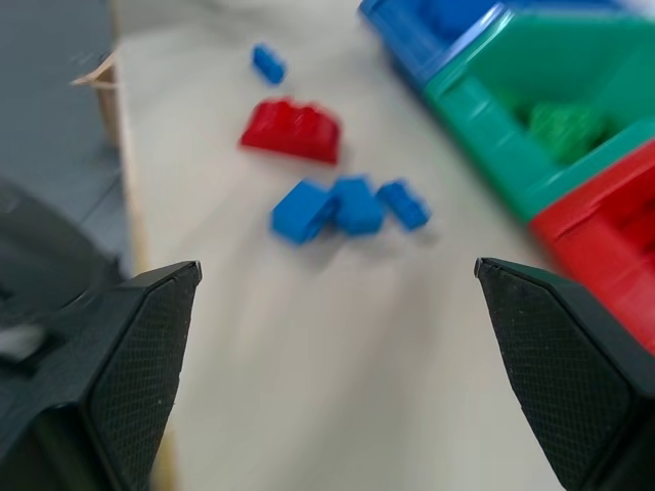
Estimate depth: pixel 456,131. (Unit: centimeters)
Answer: About 26.4 centimeters.
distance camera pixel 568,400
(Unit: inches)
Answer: Looks like 2.7 inches.
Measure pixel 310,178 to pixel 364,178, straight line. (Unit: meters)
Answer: Around 0.036 meters, point to point.
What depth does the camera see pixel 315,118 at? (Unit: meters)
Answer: Close to 0.253 meters.
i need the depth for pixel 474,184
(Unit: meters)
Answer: The depth is 0.264 meters.
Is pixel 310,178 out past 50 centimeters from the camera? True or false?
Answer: False.
